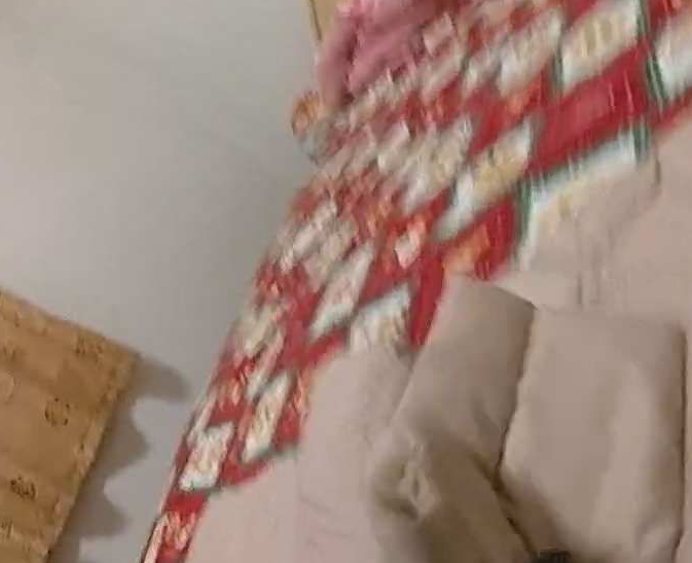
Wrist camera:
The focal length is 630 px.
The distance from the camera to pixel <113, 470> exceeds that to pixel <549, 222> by 1.34 meters.
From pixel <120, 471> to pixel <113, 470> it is 0.02 meters.
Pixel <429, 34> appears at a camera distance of 1.12 meters.
